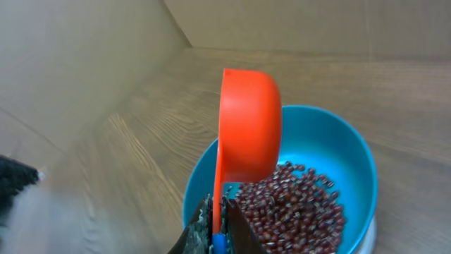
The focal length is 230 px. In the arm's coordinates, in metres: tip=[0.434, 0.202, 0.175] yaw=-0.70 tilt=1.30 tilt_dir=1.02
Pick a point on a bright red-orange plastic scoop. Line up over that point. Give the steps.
Bright red-orange plastic scoop: at (249, 105)
Going straight down, the gripper lands: below the image
Error right in the image ≈ 0.023 m
Error up in the image ≈ 0.034 m
Image right, in the arm's axes = (cos(yaw), sin(yaw)) = (cos(-0.70), sin(-0.70)) = (0.765, -0.644)
Image up, in the arm's axes = (-sin(yaw), cos(yaw)) = (0.644, 0.765)
Move = error right · image right + error up · image up = 0.023 · (0.765, -0.644) + 0.034 · (0.644, 0.765) = (0.039, 0.011) m
New position = tip + move = (0.434, 0.202) + (0.039, 0.011) = (0.473, 0.213) m
Distance to move = √(0.039² + 0.011²) = 0.041 m
Lined up before moving (within 0.02 m)? 0.041 ≥ 0.02, so no
